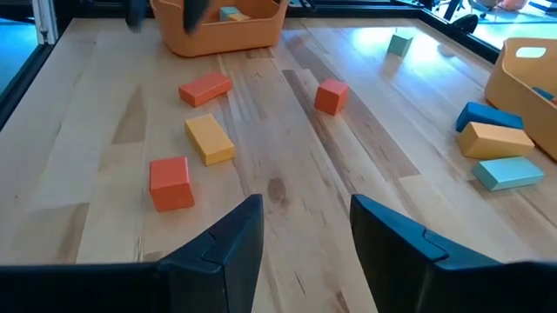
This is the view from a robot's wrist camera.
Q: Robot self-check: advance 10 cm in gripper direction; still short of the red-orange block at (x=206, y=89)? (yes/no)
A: yes
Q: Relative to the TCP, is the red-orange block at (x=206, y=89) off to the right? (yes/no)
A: no
